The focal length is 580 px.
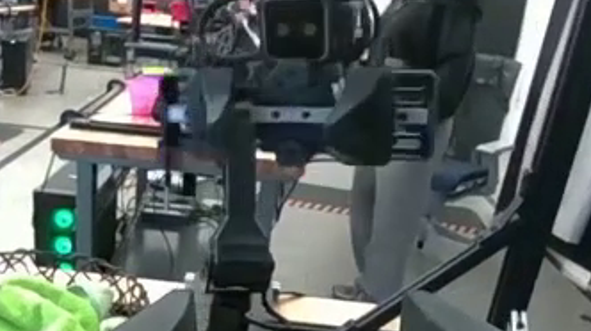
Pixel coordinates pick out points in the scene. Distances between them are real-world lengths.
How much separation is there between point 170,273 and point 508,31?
9.208 feet

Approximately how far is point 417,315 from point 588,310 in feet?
11.525

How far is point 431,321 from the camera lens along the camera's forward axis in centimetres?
9.1

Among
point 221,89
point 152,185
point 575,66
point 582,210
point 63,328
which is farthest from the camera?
point 582,210

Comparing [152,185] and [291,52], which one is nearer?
[291,52]

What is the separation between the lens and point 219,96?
0.369 meters

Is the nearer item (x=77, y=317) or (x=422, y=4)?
(x=77, y=317)

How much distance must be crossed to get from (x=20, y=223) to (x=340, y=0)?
3.082 meters

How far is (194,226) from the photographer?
2.853 metres

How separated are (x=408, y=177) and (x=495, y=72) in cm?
165.7

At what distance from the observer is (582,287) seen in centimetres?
342.9

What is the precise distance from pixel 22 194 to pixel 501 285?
3311mm

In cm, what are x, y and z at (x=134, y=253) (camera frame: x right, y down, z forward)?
(-72.6, 39.7, 252.5)

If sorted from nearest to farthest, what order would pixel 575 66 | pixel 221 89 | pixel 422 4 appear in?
pixel 221 89 < pixel 575 66 < pixel 422 4

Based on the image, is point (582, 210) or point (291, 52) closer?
point (291, 52)

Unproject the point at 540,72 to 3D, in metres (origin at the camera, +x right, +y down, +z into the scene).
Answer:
(1.538, -0.579, 3.829)

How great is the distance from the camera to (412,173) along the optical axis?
6.748 ft

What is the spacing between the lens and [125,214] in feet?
8.868

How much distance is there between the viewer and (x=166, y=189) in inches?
113.39

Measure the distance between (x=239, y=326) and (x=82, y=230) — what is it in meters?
1.455

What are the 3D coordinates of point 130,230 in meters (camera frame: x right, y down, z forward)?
(-0.805, 0.318, 2.745)

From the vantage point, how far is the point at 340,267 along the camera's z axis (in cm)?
304.0

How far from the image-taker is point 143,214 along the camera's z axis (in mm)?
2767
